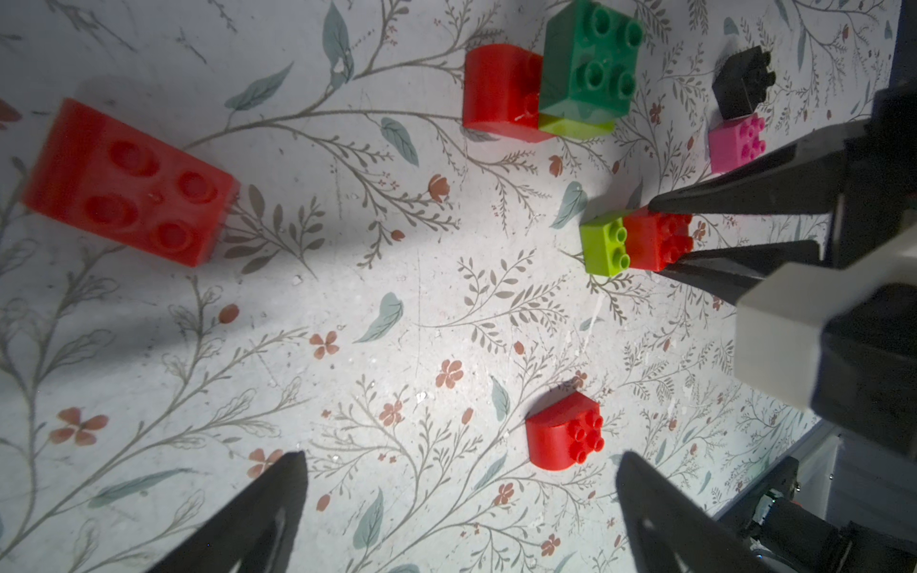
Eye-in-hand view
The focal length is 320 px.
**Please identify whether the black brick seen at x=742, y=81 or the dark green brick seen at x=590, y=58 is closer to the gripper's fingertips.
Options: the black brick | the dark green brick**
the dark green brick

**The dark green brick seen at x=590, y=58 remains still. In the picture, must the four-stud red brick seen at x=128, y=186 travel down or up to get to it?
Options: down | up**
up

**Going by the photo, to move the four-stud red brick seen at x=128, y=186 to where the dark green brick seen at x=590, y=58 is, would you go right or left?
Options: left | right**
right

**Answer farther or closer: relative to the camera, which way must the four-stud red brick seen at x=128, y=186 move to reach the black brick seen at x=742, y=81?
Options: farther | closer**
farther

